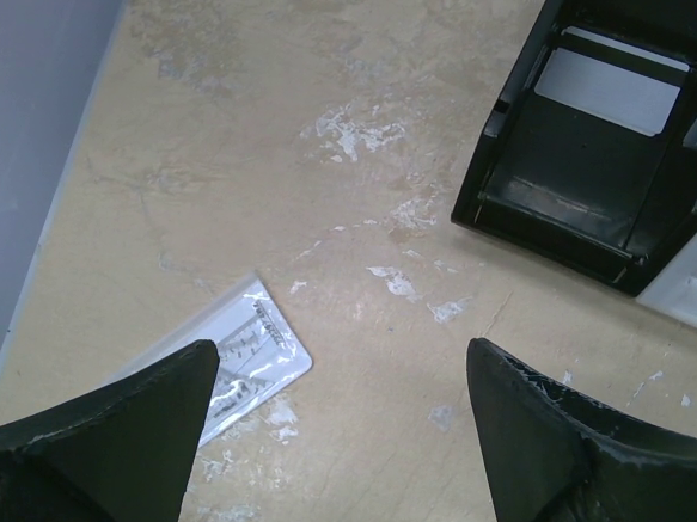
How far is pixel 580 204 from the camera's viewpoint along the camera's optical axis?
1.001 ft

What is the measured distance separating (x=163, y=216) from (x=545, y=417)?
1.122 feet

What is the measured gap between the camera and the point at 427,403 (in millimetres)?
307

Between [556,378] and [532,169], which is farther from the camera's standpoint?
[532,169]

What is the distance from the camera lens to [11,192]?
385 mm

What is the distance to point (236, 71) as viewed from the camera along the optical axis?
37.7 centimetres

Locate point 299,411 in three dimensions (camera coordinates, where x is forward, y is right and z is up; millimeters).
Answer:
(322, -34, -105)

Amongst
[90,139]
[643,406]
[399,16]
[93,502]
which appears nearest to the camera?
[93,502]

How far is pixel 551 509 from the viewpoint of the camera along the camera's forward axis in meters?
0.082

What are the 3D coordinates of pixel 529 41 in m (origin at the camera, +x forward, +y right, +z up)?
(0.252, 0.099, 0.121)

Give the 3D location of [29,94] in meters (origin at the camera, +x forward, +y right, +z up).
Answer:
(0.380, -0.254, 0.132)

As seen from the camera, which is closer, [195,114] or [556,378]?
[556,378]

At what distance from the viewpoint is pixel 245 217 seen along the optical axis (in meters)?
0.354

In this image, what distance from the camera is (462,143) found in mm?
331

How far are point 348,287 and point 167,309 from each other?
13.9cm

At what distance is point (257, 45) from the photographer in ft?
1.237

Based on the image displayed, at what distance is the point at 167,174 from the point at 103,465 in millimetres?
324

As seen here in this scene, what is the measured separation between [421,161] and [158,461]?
27.5 cm

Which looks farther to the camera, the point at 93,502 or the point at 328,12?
the point at 328,12

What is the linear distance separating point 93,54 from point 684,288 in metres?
0.483

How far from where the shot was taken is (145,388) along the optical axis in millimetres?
100

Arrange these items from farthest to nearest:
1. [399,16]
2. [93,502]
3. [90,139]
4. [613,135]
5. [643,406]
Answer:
[90,139] → [399,16] → [613,135] → [643,406] → [93,502]

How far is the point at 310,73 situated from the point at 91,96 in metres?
0.194
